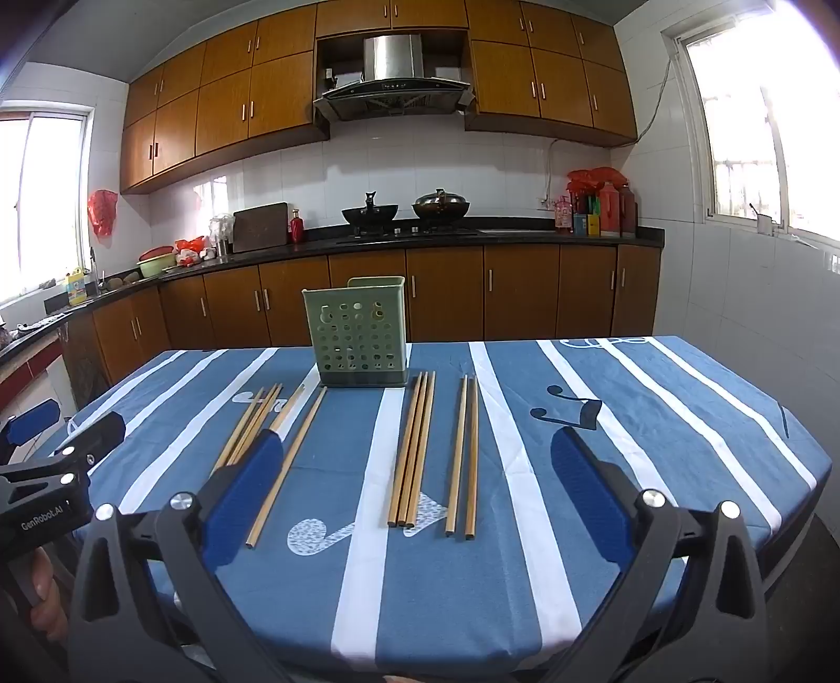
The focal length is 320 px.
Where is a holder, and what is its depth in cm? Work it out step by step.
Position in the image: (357, 337)
Endpoints: (310, 335), (406, 331)
Size in the image = sqrt((406 - 310)^2 + (335 - 331)^2) = 96 px
Real size ≈ 13.1 cm
Distance = focal length * real size / size in the image = 320 * 13.1 / 96 = 43.7 cm
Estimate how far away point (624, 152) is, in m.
1.617
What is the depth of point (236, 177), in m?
1.783
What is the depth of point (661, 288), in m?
1.548
